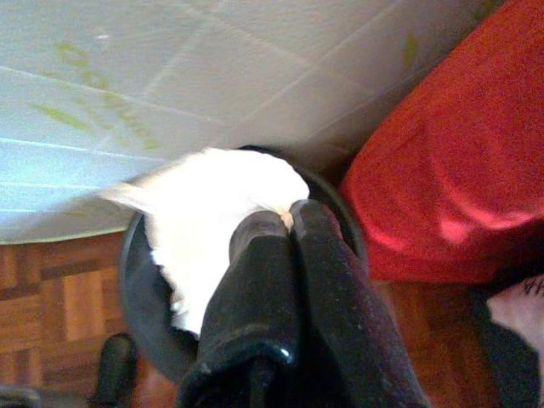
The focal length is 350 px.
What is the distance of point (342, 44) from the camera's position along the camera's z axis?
0.279 metres

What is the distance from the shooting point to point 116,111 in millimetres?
303

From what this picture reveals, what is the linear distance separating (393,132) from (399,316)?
489mm

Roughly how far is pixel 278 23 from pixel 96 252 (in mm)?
609

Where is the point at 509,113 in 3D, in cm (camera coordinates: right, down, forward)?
(15.2, -5.6, 21.4)

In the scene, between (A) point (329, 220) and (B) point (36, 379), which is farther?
(B) point (36, 379)

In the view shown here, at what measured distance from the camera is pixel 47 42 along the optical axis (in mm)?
218

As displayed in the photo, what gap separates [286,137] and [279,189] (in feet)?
1.049

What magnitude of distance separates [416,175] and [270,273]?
0.931 feet

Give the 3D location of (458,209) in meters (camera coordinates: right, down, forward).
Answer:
(0.163, 0.007, 0.291)

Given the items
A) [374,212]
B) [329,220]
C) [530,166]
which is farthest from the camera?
[374,212]

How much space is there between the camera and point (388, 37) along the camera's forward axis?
280mm

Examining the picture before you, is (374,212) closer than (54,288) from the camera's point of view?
Yes

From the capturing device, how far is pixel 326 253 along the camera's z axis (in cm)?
6.8

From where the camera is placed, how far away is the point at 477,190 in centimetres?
26.6

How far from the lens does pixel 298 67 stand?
0.295m

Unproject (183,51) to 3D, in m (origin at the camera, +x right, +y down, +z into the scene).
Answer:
(-0.064, -0.111, 0.249)

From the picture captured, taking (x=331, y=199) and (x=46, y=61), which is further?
(x=331, y=199)

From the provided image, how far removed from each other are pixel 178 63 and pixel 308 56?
107mm

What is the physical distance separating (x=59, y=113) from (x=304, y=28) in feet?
0.709

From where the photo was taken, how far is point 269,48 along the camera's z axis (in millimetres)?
266

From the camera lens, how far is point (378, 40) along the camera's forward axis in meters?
0.281

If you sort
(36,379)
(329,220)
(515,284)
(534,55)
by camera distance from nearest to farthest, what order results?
(329,220)
(534,55)
(515,284)
(36,379)
